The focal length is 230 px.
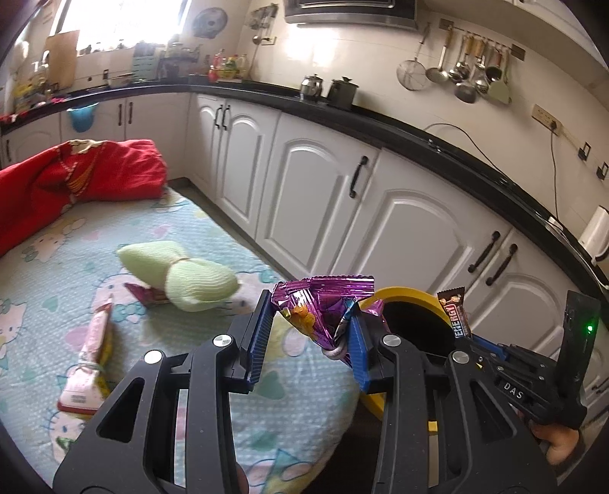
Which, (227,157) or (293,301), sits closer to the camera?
(293,301)

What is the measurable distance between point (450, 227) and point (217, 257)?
1.678 feet

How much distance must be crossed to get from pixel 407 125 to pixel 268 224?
2.586 ft

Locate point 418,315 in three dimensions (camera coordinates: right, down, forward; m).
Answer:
(0.224, 0.143, 0.402)

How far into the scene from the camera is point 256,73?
1.427 metres

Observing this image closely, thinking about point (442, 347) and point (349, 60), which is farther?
point (349, 60)

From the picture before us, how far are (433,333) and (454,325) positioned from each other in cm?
24.2

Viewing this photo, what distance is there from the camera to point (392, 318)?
16.20 inches

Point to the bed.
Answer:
(57, 247)

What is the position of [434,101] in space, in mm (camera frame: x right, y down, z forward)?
(594, -640, 805)

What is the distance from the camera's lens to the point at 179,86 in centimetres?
100.0

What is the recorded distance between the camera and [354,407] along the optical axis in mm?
187

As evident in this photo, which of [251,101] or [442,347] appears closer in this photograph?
[442,347]

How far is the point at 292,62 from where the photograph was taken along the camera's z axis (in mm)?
1208

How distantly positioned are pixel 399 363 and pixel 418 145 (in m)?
0.536

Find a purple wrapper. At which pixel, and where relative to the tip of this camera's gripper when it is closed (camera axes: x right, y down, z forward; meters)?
(324,308), offset (0.009, -0.004, -0.027)

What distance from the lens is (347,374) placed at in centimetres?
20.1

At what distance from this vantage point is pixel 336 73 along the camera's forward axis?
1060 mm

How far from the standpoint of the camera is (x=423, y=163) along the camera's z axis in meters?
0.480
